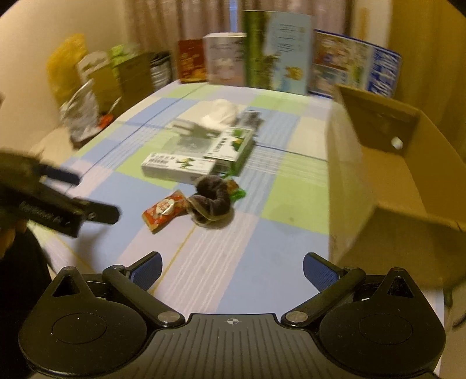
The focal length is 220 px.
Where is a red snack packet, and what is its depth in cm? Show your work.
Pixel: (164, 211)
Opposite edges: (146, 223), (185, 197)
Size in the image = sqrt((185 - 146)**2 + (223 - 197)**2) = 47 px
True size ~ 6.7 cm
Depth = focal length * true size / size in the image = 220 * 6.7 / 47 = 31.4 cm
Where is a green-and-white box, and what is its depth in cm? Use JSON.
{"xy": [182, 169], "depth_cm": 33.8}
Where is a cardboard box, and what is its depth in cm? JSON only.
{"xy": [371, 184], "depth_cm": 15.3}
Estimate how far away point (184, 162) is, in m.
0.349
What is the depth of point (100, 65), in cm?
116.1
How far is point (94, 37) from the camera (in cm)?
119.0
